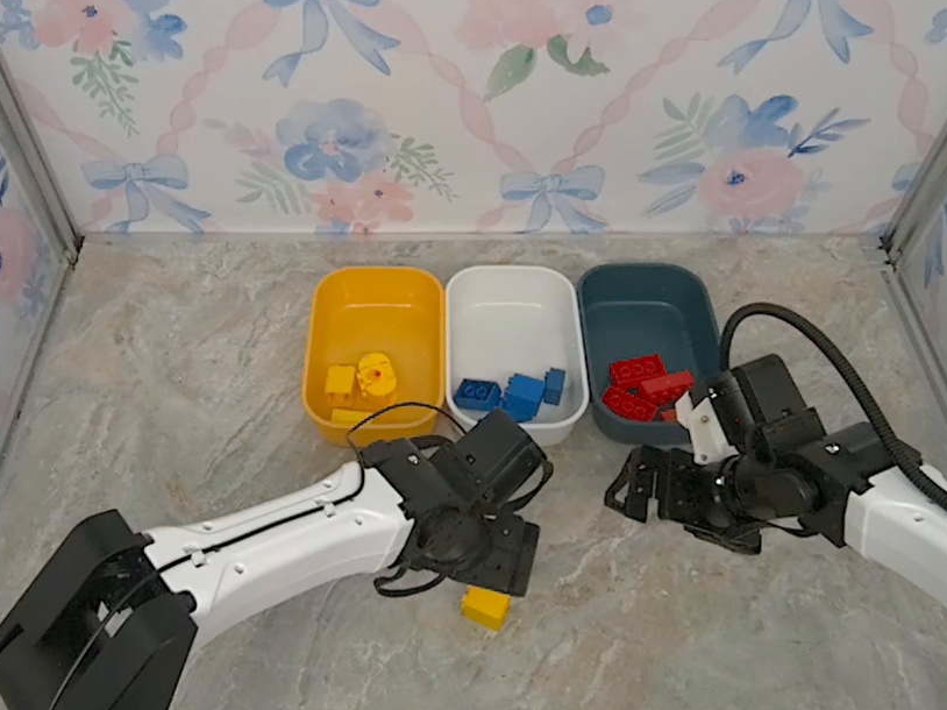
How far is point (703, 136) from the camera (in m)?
1.149
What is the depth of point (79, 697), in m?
0.444
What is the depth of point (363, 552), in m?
0.570
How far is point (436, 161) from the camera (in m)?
1.176
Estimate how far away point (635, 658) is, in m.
0.871
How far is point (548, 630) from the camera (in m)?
0.888
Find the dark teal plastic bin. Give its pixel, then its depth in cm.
(664, 312), 113.4 cm
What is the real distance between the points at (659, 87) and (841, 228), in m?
0.391
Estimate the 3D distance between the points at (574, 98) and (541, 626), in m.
0.636
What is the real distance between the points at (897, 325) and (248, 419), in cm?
85.1
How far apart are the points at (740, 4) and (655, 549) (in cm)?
62.5
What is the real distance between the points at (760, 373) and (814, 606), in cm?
37.1
